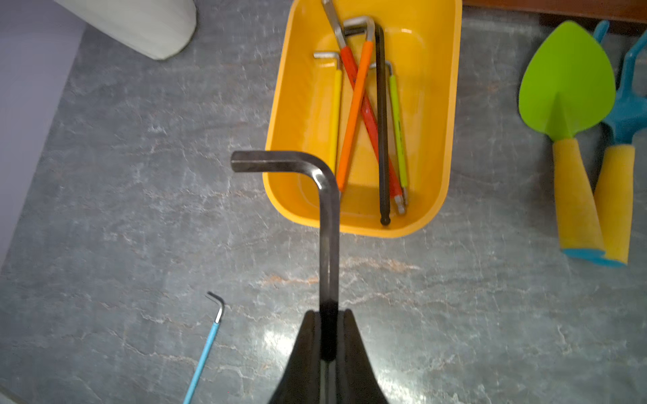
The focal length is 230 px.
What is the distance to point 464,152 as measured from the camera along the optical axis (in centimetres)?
24.6

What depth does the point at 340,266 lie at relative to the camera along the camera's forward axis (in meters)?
0.252

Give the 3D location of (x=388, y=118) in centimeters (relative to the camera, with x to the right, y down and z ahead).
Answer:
(7.6, -8.6, 26.2)

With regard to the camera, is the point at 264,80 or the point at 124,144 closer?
the point at 264,80

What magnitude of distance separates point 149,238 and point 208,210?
92mm

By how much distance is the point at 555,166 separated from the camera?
0.219 meters

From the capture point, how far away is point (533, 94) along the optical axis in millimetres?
237

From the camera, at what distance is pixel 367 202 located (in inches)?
9.99

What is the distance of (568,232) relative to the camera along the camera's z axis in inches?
7.59

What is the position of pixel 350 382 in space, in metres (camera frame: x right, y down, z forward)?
(0.007, 0.045, 0.060)

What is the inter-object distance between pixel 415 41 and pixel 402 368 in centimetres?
33.4

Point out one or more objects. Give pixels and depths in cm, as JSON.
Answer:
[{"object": "glossy yellow box", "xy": [451, 105], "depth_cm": 18.7}, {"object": "matte black hex key", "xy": [330, 228], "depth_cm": 8.7}]

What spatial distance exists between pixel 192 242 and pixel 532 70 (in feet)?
1.411

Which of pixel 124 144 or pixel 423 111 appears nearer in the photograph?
pixel 423 111

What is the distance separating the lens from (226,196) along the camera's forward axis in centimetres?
29.0

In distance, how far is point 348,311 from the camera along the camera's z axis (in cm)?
9.1

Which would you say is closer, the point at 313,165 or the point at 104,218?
the point at 313,165

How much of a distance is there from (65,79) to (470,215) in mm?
630
